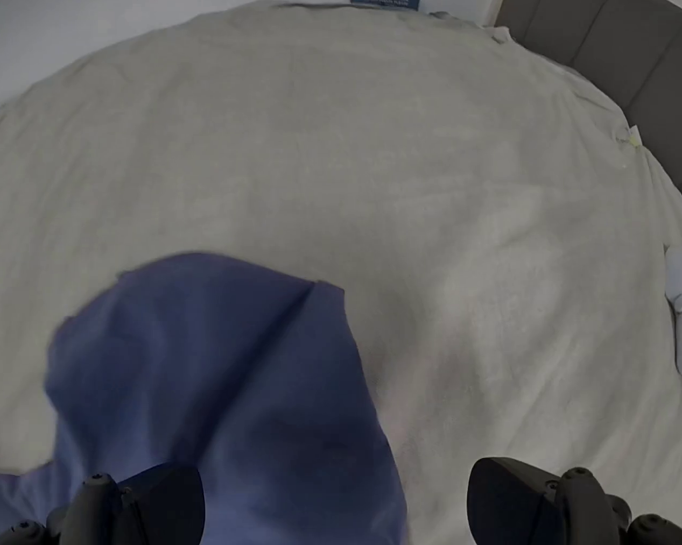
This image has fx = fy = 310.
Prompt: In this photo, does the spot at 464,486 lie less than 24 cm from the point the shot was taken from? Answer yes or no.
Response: yes

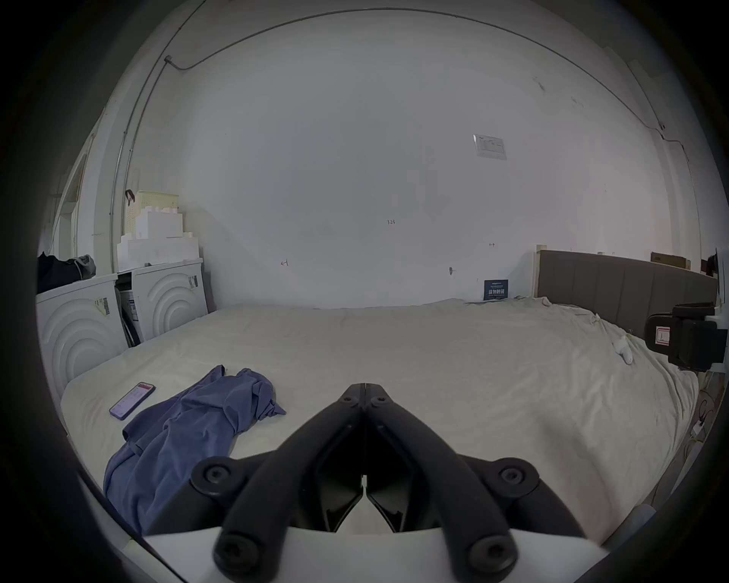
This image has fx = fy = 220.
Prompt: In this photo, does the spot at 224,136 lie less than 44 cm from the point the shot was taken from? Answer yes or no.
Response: no

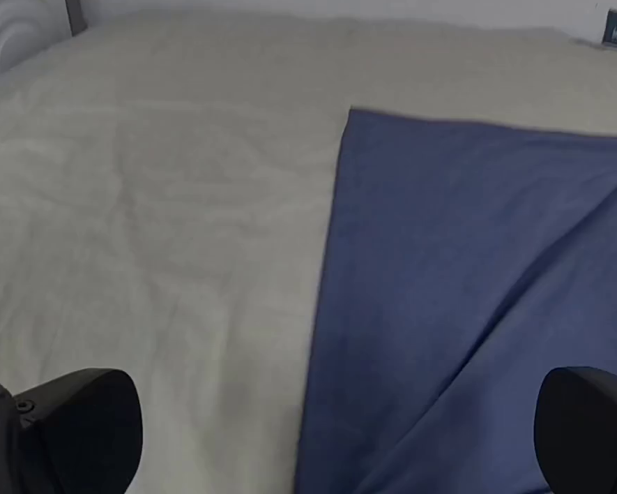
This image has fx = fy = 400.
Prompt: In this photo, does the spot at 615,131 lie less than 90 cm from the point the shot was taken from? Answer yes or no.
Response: yes

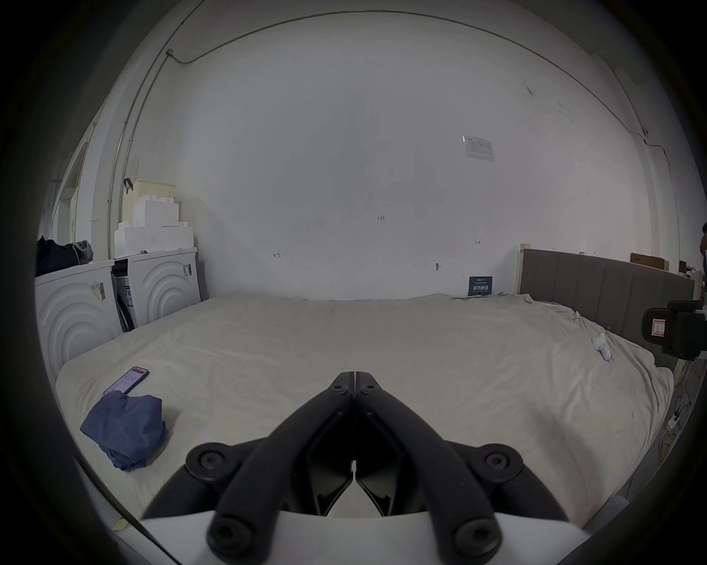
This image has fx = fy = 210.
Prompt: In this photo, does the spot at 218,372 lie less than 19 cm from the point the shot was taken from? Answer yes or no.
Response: no

